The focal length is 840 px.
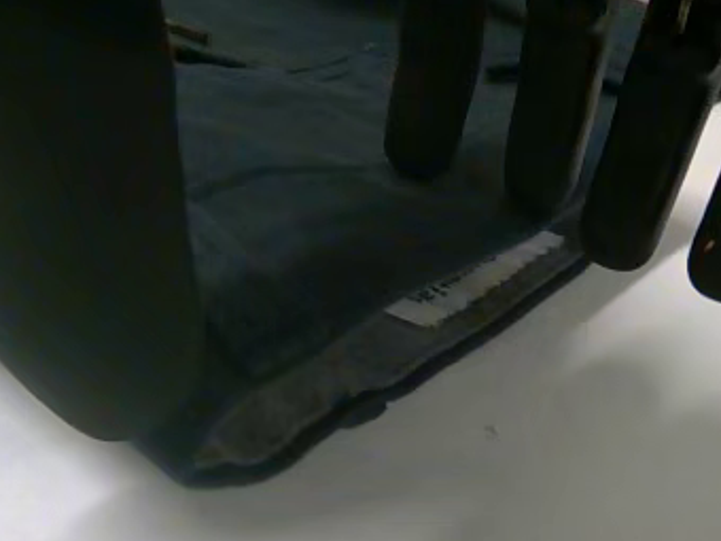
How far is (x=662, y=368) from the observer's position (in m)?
0.181

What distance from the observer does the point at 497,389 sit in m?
0.162

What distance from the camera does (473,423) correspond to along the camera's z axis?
0.152 m

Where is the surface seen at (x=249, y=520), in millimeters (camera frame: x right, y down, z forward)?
(-17, 38, 124)

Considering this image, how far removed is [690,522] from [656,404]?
35 millimetres

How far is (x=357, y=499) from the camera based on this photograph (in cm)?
13.1

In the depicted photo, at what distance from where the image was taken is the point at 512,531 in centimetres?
13.0

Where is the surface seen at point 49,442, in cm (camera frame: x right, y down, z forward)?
(-4.9, 2.7, 13.5)

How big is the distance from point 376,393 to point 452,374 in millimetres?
18

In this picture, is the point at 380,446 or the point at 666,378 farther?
the point at 666,378

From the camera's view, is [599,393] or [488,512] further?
[599,393]

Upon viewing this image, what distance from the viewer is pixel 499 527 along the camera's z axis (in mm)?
130

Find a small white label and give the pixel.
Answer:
[482,283]

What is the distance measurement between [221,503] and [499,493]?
0.046 metres

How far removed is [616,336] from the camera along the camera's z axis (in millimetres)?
189

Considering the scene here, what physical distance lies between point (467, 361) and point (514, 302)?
1.16 inches

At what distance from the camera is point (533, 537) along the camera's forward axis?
0.129 m
